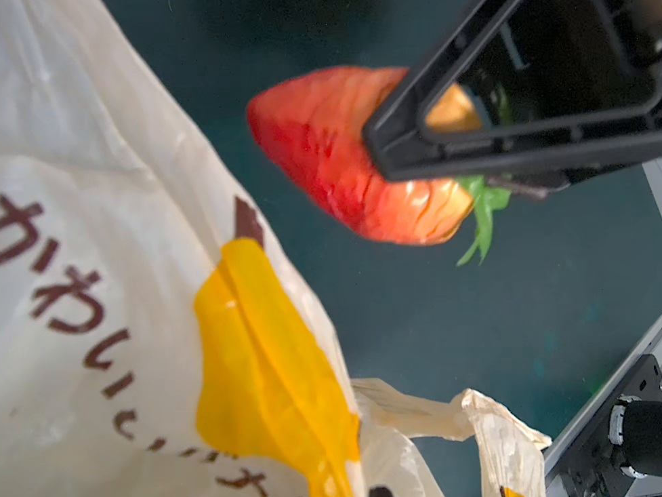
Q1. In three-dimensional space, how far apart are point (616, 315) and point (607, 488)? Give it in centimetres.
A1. Roughly 17.0 centimeters

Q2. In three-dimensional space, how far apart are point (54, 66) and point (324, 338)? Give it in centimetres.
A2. Roughly 6.6 centimeters

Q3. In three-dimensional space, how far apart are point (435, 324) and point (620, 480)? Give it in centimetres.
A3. Roughly 24.3 centimeters

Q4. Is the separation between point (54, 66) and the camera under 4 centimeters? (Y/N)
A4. N

